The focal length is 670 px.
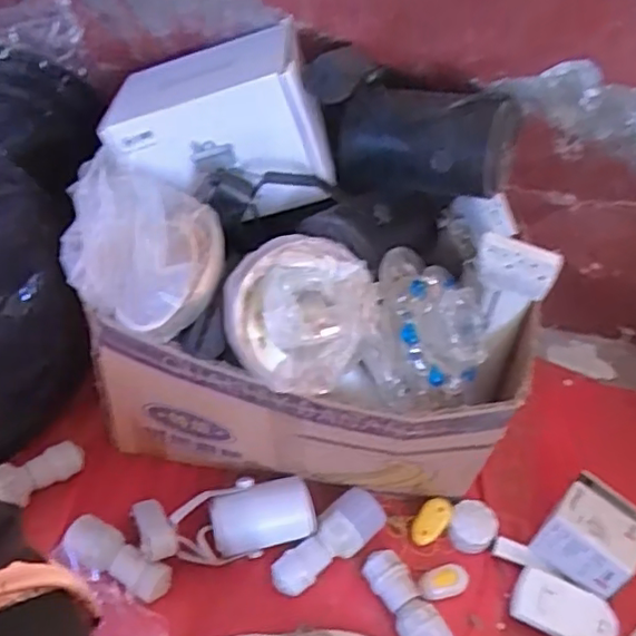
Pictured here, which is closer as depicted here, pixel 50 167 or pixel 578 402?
pixel 50 167

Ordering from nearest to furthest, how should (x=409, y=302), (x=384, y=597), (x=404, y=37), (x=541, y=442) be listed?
1. (x=409, y=302)
2. (x=404, y=37)
3. (x=384, y=597)
4. (x=541, y=442)

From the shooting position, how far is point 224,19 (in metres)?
0.690

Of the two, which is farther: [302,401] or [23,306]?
[23,306]

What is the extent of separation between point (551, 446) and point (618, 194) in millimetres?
330

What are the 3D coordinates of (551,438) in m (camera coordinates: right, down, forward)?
(0.309, 0.159, 0.893)

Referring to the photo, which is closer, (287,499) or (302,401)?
(302,401)

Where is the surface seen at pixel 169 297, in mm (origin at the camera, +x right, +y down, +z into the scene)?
(-127, -17, 567)

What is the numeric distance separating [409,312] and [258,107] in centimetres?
23.6

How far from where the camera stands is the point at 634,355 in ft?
3.265

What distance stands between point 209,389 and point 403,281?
218 millimetres

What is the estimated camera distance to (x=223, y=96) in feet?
1.990

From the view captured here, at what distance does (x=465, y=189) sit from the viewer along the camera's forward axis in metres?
0.675

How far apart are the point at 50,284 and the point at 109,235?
25.2 cm

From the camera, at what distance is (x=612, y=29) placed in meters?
0.638

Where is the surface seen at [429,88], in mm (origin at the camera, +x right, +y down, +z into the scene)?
(116, -238, 694)

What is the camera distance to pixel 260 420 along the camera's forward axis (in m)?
0.680

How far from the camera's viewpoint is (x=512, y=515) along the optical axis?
32.95 inches

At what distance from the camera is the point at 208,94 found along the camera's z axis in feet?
2.048

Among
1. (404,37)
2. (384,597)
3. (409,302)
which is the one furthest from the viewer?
(384,597)

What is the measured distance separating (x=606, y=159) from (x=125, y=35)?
566 mm

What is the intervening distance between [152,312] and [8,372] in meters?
0.303

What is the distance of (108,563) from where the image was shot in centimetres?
73.9
